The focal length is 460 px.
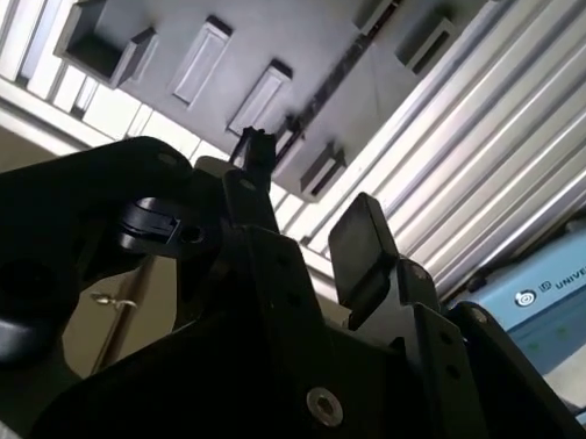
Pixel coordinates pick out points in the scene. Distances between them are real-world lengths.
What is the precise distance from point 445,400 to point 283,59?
10.18 inches

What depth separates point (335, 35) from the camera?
0.287m

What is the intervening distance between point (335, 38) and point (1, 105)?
0.238m

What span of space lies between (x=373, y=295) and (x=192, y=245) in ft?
0.162

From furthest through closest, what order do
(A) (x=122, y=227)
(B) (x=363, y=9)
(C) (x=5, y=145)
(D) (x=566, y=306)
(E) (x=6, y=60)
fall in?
(D) (x=566, y=306)
(C) (x=5, y=145)
(E) (x=6, y=60)
(B) (x=363, y=9)
(A) (x=122, y=227)

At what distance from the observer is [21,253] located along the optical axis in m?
0.068

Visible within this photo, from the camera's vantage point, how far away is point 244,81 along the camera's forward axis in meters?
0.301

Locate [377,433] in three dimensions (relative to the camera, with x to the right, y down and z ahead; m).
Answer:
(0.013, 0.033, 0.071)

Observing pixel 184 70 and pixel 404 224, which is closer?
pixel 184 70

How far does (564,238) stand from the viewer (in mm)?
348

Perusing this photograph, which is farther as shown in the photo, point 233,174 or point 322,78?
point 322,78

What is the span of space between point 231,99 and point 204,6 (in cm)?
6.0

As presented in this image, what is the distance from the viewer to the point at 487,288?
14.54 inches

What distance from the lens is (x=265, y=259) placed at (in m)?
0.087

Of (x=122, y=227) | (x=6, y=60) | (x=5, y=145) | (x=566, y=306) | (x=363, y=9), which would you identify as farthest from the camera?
(x=566, y=306)

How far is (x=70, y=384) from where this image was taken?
65mm

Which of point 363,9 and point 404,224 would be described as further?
point 404,224

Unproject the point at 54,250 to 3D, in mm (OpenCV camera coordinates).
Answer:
(-37, 5, 71)

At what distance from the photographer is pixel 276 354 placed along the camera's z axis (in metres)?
0.068

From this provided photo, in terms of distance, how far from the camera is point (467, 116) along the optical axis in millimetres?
326

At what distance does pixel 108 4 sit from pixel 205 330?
0.267 meters

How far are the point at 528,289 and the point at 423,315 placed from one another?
12.29 inches

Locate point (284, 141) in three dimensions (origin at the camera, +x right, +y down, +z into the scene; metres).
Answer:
(-0.006, -0.052, 0.304)
